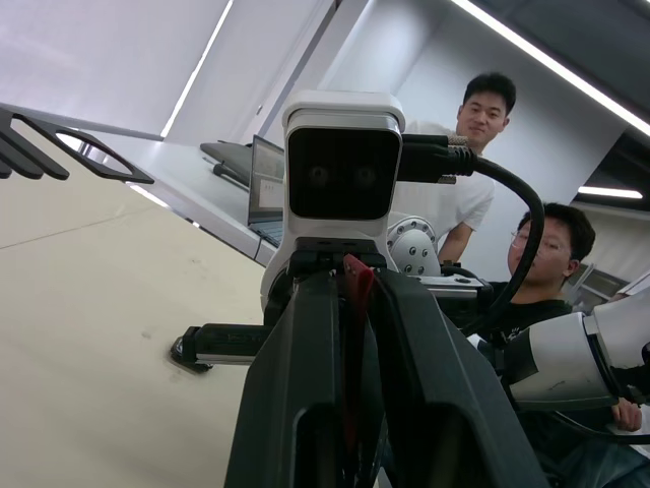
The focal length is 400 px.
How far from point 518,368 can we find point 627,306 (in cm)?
8.4

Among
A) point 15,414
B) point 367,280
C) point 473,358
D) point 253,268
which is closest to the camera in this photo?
point 473,358

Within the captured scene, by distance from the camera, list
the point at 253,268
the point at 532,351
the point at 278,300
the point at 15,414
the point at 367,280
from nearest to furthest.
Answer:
the point at 367,280
the point at 278,300
the point at 15,414
the point at 532,351
the point at 253,268

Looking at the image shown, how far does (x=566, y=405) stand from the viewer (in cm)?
27.7

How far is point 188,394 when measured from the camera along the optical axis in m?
0.30

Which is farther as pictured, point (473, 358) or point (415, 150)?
point (415, 150)

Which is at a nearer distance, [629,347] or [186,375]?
[629,347]

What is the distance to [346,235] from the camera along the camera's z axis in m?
0.17

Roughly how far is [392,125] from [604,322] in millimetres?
230

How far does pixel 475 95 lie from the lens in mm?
1136

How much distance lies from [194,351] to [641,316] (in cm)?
27.5

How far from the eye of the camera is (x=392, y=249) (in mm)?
239

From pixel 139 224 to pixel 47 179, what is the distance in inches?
4.57

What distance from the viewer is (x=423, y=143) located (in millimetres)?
153

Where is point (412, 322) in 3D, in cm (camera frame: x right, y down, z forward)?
(1.6, 1.4, 6.9)

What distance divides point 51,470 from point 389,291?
0.736 feet

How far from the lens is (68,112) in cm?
103.3

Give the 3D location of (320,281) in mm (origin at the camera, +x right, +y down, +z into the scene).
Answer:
(0, 8, 84)

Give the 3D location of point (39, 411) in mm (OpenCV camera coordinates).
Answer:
(-161, 95, 226)

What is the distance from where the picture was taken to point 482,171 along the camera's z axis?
0.16m

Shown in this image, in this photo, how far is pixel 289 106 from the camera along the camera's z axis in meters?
0.14

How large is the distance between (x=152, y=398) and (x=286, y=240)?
0.19 m

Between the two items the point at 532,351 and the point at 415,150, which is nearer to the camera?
the point at 415,150
